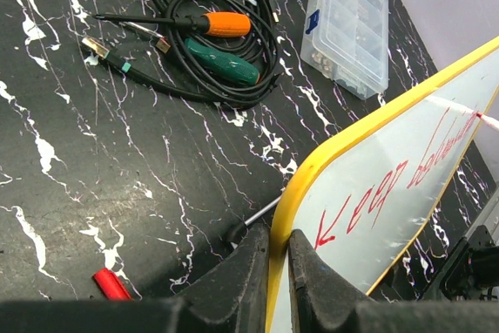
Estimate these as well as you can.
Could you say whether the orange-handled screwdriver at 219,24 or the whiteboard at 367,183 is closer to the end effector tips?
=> The whiteboard.
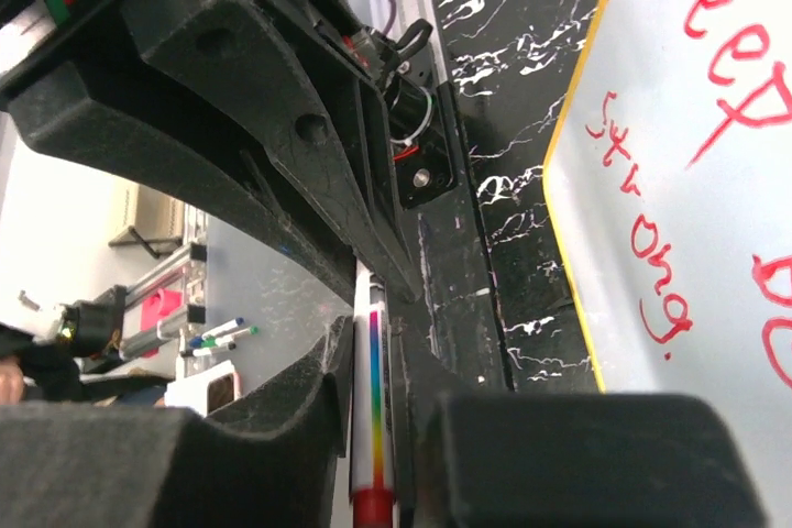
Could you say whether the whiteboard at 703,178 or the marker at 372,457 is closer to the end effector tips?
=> The marker.
